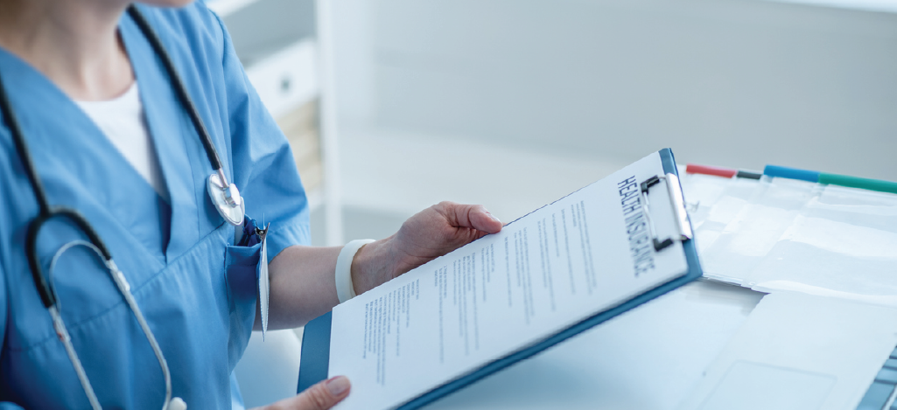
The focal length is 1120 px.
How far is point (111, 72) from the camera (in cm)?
120.5
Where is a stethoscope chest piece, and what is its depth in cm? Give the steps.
Position in the image: (226, 198)
Opposite edges: (212, 175), (241, 224)
Span in the image = √((241 - 212)² + (224 - 175)²) = 57 px
Actual span ≈ 6.5 cm
Depth = focal length × actual span / span in the image = 1120 × 6.5 / 57 = 127.7 cm
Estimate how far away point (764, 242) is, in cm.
128.2
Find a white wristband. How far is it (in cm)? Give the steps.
Position in the image: (346, 268)
Opposite edges: (339, 302), (354, 239)
Span in the image = √((354 - 339)² + (302 - 239)²) = 65 px
Actual span ≈ 7.7 cm
Depth = focal length × actual span / span in the image = 1120 × 7.7 / 65 = 132.7 cm
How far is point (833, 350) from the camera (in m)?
1.092
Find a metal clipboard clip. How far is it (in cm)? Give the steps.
Position in the image: (676, 210)
Opposite edges: (659, 176), (672, 244)
Span in the image = √((672 - 659)² + (244 - 176)²) = 69 px
Actual span ≈ 6.7 cm
Depth = focal length × actual span / span in the image = 1120 × 6.7 / 69 = 108.8 cm
